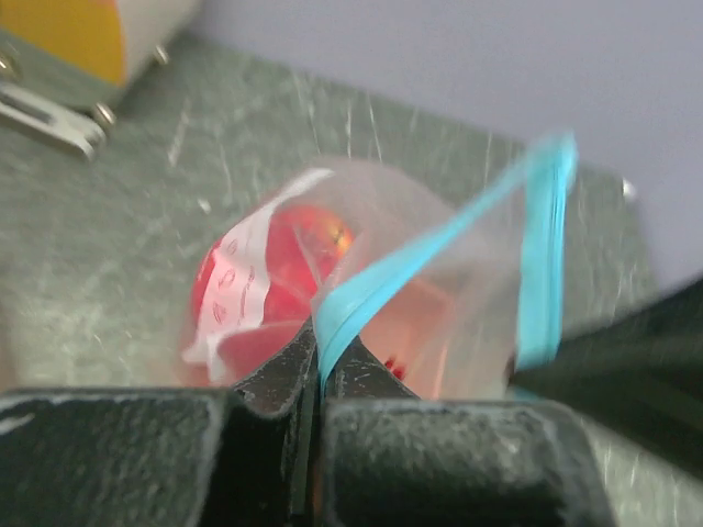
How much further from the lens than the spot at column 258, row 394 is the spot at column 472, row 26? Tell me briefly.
That's about 0.508 m.
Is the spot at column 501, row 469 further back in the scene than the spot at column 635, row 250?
No.
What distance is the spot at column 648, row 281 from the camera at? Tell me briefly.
I'd say 0.772 m.
